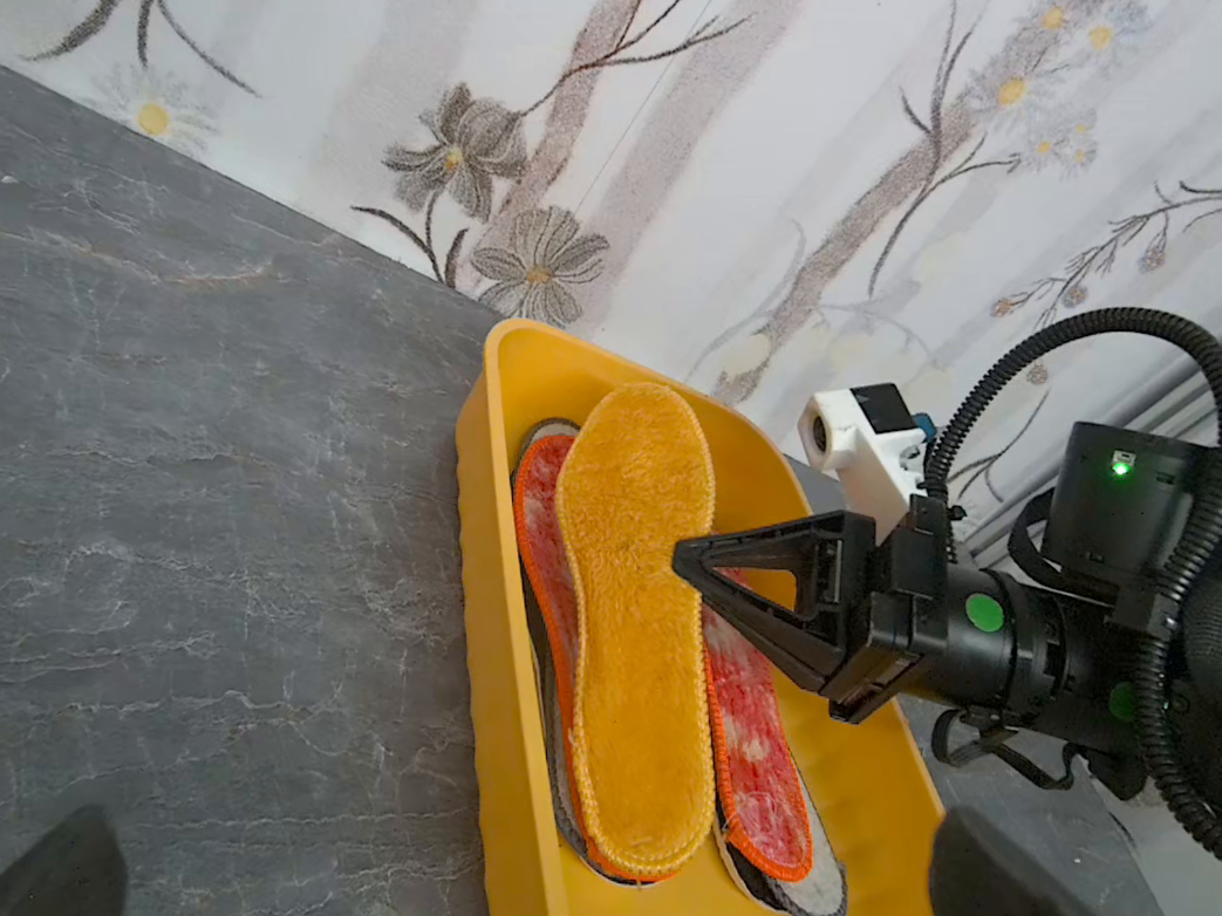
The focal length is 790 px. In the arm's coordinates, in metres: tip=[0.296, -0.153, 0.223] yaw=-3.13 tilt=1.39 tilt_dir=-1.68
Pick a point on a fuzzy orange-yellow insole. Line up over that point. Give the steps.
Fuzzy orange-yellow insole: pixel (633, 664)
Going straight down, the gripper lands: below the picture
Gap right in the picture ~ 0.152 m
Gap up in the picture ~ 0.162 m
Picture right, in the arm's axes = (cos(yaw), sin(yaw)) = (cos(-3.13), sin(-3.13)) = (-1.000, -0.012)
Picture up, in the arm's axes = (-sin(yaw), cos(yaw)) = (0.012, -1.000)
Move = gap right * picture right + gap up * picture up = 0.152 * (-1.000, -0.012) + 0.162 * (0.012, -1.000) = (-0.150, -0.164) m
New position = tip + move = (0.296, -0.153) + (-0.150, -0.164) = (0.146, -0.317) m
Distance to move = sqrt((-0.150)**2 + (-0.164)**2) = 0.222 m
Lined up before the move (within 0.02 m)? 0.222 >= 0.02, so no
